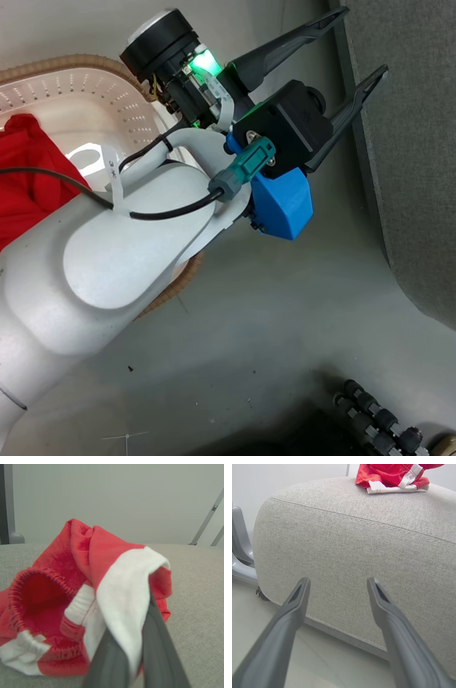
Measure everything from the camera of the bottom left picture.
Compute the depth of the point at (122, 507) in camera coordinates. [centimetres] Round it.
Approximately 62 centimetres.
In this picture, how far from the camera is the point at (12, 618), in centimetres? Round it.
I'd estimate 11 centimetres.
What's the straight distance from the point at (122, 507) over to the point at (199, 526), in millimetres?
roughly 677 millimetres
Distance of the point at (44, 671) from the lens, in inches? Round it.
It's 5 inches away.
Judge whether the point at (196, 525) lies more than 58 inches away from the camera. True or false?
false
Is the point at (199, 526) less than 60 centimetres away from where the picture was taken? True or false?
false
